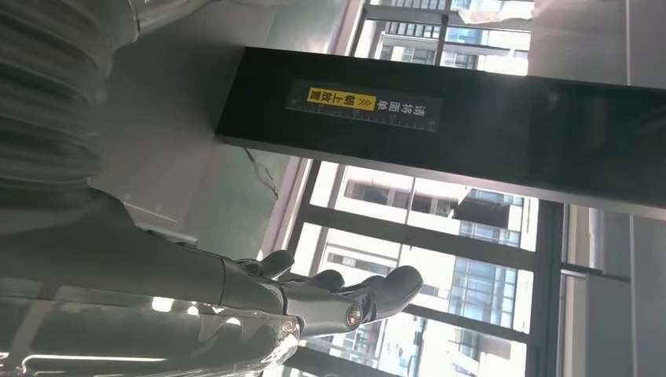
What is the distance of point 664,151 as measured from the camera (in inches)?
13.81

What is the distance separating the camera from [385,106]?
426 mm

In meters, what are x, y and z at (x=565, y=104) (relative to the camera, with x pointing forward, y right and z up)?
(0.382, 0.266, 0.100)

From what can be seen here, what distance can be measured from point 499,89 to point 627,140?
0.465ft

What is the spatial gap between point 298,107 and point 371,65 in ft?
0.369

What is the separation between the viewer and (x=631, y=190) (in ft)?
1.141

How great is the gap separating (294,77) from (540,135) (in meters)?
0.314

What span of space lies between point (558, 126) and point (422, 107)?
0.152m

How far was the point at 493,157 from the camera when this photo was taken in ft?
1.257

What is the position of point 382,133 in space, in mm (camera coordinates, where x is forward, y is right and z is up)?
(418, 63, 74)

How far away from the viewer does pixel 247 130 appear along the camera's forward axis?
0.459 m

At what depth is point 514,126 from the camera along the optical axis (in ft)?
1.269

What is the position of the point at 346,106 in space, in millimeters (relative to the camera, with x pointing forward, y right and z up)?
(437, 19, 111)

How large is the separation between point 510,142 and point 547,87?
0.269ft

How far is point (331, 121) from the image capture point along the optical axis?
43.6cm

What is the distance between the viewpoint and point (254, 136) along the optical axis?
1.492ft

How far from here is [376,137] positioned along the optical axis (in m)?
0.418

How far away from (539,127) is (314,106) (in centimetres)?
27.0
